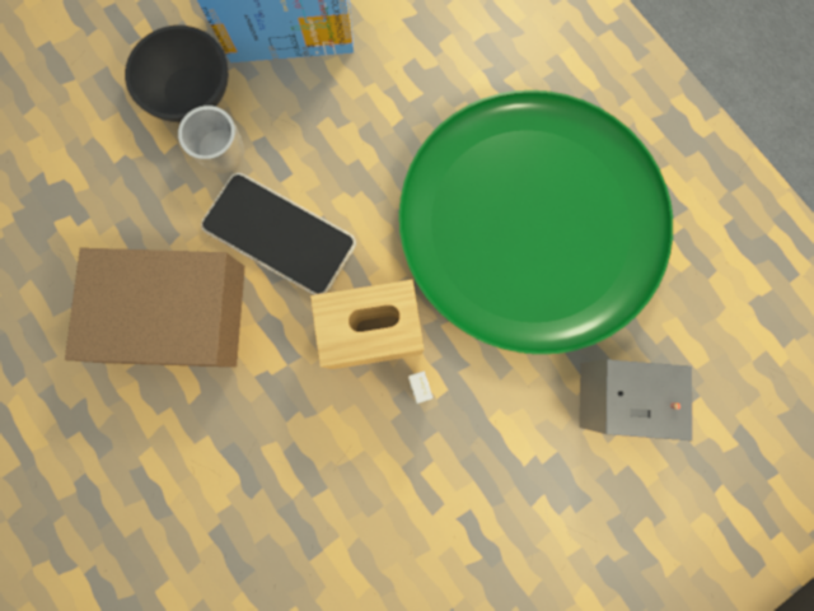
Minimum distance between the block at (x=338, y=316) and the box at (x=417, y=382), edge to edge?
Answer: 0.7 in
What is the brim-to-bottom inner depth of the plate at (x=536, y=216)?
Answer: 0.8 in
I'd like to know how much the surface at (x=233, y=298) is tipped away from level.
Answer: 90°
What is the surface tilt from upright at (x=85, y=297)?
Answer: 90°
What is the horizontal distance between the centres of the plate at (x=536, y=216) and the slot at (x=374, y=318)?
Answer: 7.3 in
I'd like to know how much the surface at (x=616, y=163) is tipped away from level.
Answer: 19°
